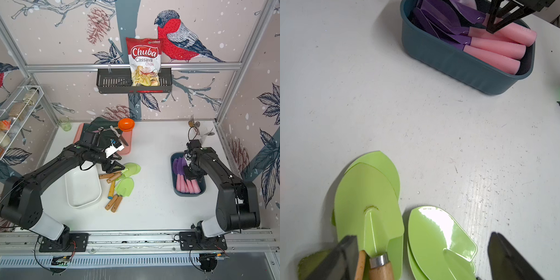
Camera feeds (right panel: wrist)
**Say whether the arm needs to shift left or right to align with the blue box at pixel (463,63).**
I'm going with right.

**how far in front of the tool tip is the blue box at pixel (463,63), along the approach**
Approximately 0.26m.

